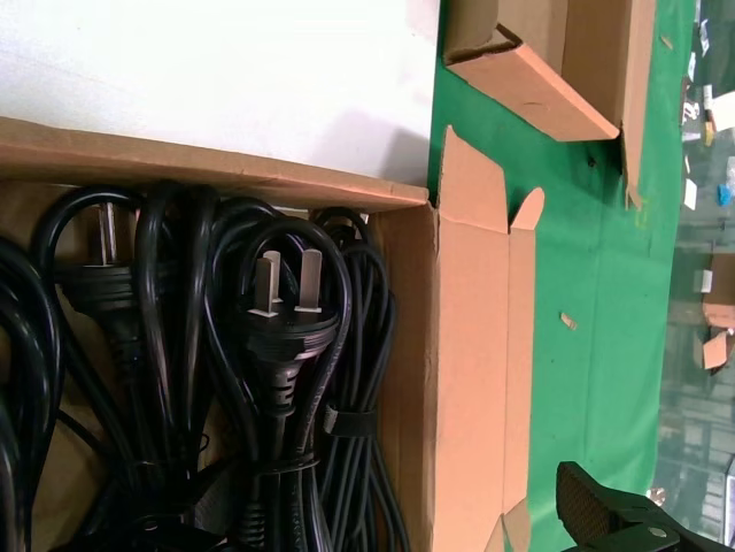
the spot at (713,414) depth estimate (inches) = 154.4
3D dist the spot at (713,414) to the spot at (586,269) (inches) = 181.3
the spot at (708,342) depth (from camera) (inches) = 145.6
the spot at (586,269) distance from lens (inches) = 18.6
the spot at (204,90)-to-spot at (550,475) depth gap (inches) = 10.3
